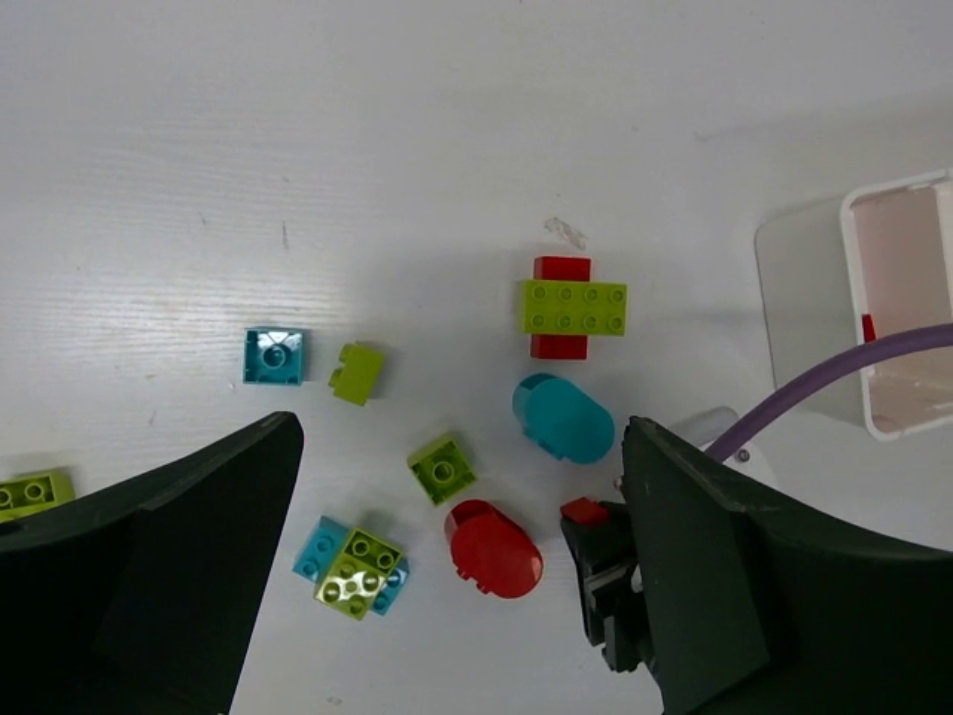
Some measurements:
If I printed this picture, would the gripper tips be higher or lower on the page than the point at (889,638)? higher
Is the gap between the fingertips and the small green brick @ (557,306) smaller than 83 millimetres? no
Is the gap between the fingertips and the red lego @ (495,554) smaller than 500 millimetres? yes
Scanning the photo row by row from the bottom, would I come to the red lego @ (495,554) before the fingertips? yes
